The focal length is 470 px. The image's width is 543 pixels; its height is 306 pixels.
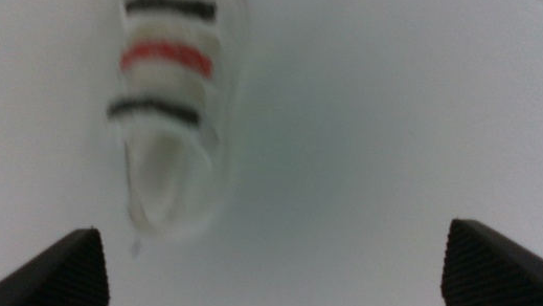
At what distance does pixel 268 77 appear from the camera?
218 millimetres

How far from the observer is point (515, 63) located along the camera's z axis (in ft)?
0.671

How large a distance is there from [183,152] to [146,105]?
2.5 cm

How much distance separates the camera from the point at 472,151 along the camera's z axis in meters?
0.213

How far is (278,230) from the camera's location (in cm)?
22.9

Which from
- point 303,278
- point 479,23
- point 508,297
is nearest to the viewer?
point 508,297

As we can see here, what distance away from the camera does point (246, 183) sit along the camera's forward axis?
227mm

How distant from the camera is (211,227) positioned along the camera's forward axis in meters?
0.232

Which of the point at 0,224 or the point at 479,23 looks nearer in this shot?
the point at 479,23

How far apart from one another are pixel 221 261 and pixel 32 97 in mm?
122

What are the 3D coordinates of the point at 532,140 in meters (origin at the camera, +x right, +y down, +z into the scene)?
(0.113, -0.005, 0.209)

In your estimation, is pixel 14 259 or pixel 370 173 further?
pixel 14 259

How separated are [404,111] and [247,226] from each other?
0.299ft

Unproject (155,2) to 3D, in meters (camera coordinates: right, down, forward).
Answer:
(-0.047, -0.061, 0.190)

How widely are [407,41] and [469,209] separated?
0.080 metres

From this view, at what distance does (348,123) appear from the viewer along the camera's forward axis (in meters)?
0.217

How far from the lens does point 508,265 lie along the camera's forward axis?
0.093 meters

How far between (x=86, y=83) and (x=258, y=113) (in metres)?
0.084

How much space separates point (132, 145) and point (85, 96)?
5.5 centimetres

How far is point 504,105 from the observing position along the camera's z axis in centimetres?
20.8

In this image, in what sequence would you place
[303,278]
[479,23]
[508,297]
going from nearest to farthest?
1. [508,297]
2. [479,23]
3. [303,278]

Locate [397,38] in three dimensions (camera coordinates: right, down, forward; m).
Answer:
(0.055, -0.050, 0.208)

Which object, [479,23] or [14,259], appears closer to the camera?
[479,23]
